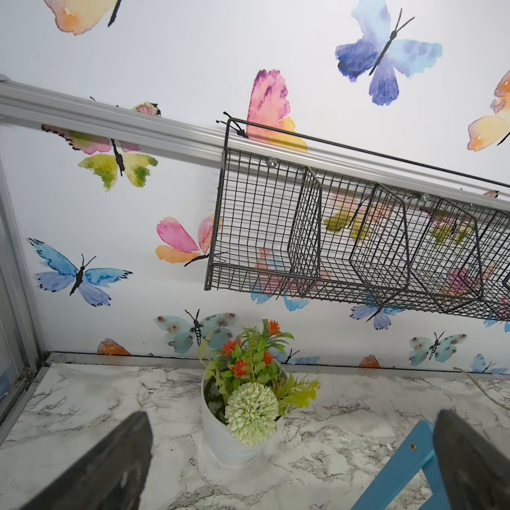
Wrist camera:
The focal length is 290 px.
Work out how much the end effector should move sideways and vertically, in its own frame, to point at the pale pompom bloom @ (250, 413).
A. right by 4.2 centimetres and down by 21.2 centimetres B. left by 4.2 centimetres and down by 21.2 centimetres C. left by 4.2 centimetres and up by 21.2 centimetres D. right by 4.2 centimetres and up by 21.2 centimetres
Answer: B
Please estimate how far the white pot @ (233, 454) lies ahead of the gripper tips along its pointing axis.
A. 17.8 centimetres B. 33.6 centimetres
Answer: A
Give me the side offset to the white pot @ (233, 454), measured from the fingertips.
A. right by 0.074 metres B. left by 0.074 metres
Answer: B
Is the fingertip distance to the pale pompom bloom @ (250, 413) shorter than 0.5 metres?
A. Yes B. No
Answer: A
